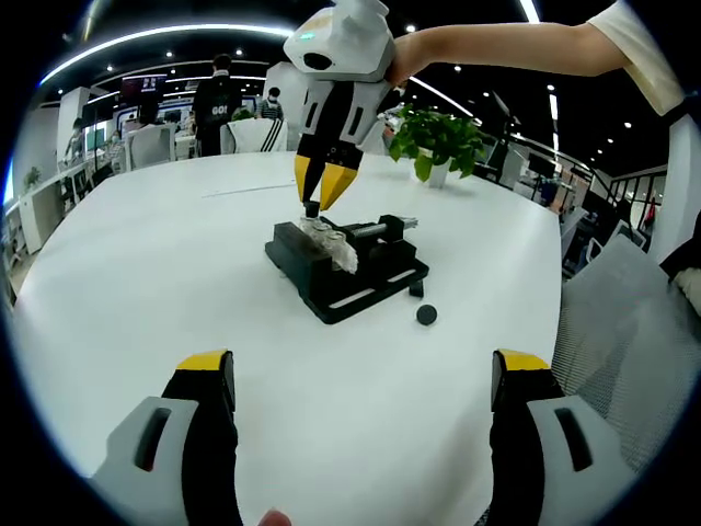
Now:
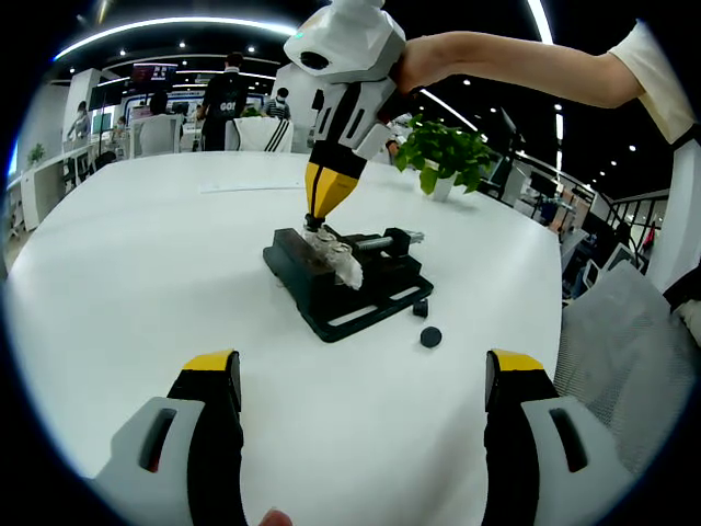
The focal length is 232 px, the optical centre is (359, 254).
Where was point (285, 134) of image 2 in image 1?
[279, 133]
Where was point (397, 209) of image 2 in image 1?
[394, 198]
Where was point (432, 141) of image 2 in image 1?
[424, 129]
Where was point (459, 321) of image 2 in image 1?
[457, 301]
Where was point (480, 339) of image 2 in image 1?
[480, 318]
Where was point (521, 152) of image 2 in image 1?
[517, 135]
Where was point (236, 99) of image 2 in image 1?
[227, 102]
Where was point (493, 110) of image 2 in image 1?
[486, 94]
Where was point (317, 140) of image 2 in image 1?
[303, 134]
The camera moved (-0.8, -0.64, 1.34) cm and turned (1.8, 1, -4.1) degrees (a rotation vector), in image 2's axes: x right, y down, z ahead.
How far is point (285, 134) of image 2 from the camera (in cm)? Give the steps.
In image 1: (279, 133)
Lens distortion: too large to triangulate
Depth: about 101.7 cm
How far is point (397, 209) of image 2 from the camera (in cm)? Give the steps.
In image 1: (394, 198)
Lens distortion: small
With the camera's turn undone = (394, 198) rotated by (-1.8, -1, 4.1) degrees = (393, 208)
Disparity in x = 393 - 397 = -4 px, too small to triangulate
Depth: about 53.4 cm
